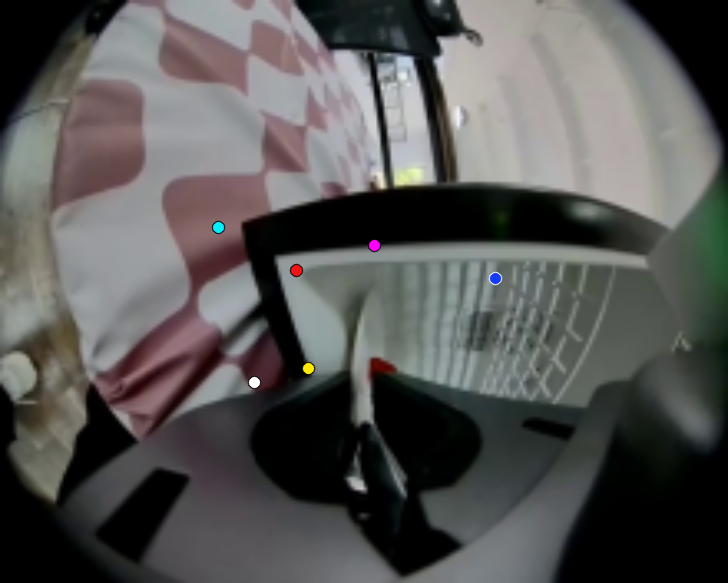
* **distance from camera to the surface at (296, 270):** 8.3 centimeters
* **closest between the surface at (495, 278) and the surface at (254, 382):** the surface at (254, 382)
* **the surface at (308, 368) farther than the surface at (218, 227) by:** 3.8 centimeters
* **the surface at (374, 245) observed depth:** 6.7 centimeters
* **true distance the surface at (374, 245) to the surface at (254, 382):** 12.7 centimeters
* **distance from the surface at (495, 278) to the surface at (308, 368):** 29.0 centimeters
